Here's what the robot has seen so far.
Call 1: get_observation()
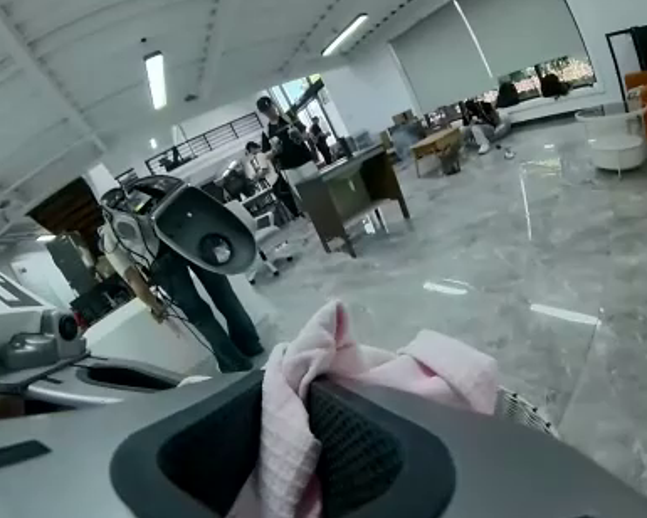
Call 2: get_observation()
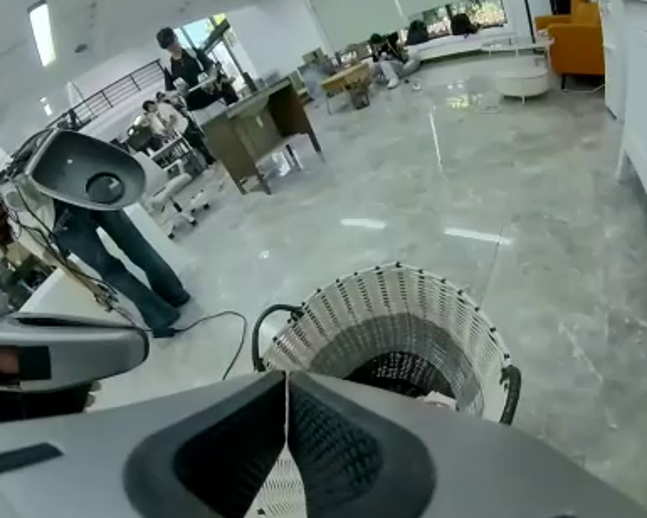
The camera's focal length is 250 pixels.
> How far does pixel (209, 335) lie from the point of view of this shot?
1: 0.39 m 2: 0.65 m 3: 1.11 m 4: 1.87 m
3
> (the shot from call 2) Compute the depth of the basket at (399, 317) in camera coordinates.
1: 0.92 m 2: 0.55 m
2
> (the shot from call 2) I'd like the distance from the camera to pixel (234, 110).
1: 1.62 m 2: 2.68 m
1
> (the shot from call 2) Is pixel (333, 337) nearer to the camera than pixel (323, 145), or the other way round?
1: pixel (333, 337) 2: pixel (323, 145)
1
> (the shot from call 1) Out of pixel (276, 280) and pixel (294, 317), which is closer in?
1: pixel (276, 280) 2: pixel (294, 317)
2
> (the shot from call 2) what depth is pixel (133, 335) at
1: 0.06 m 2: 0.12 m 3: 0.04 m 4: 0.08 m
2
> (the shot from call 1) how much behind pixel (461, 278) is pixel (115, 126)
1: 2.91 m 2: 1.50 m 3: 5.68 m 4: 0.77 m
2
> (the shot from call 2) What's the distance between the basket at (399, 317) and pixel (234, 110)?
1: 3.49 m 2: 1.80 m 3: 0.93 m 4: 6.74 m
2
